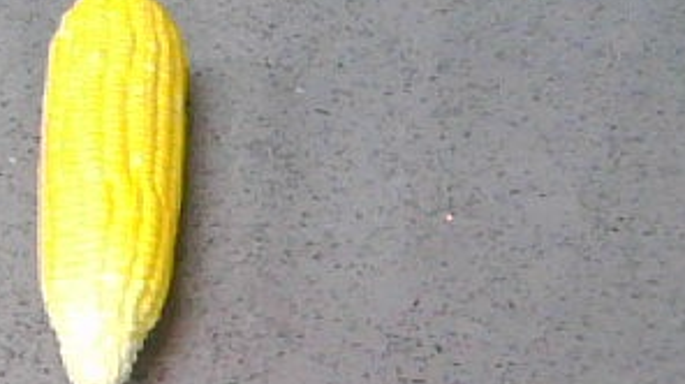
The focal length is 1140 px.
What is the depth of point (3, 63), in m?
0.476
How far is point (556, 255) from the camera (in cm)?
39.9
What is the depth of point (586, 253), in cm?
40.0
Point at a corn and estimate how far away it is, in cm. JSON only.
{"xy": [114, 72], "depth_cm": 39.4}
